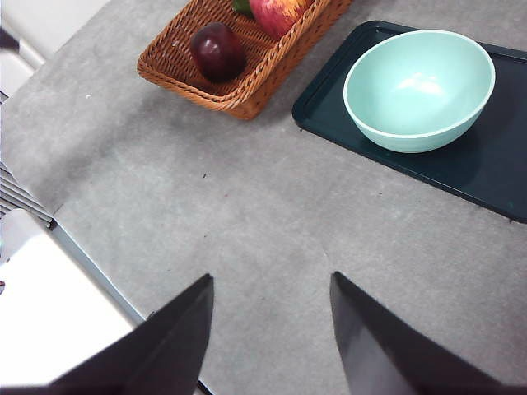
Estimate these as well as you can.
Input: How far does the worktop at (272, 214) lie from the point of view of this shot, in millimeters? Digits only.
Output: 372
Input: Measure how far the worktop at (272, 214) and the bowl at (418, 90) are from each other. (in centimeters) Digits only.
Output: 19.2
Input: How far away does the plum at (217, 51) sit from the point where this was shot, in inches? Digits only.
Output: 17.4
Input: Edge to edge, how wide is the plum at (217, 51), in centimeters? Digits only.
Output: 6.0
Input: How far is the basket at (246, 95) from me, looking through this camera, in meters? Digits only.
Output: 0.379
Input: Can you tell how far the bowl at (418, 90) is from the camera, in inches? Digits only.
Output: 14.6
